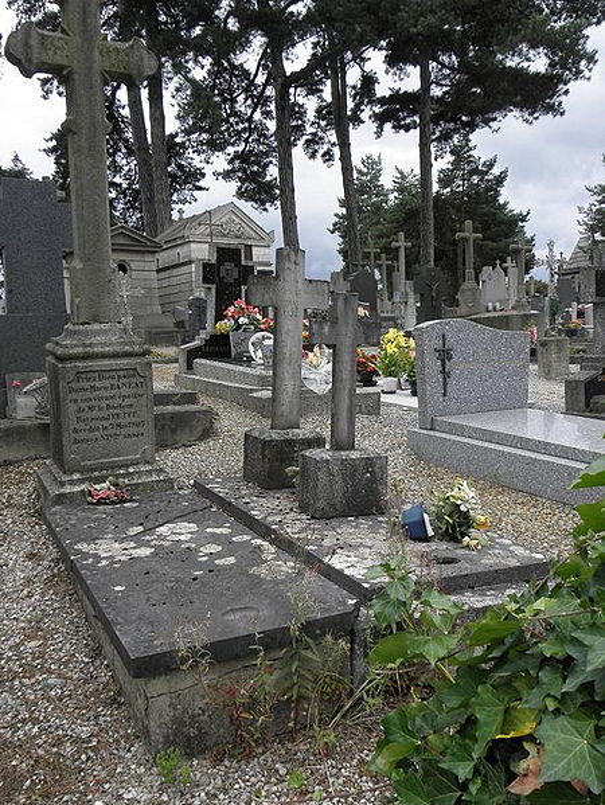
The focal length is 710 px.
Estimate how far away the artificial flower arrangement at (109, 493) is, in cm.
459.0
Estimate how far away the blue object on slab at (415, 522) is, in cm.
360.7
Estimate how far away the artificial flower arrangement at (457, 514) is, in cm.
361.9
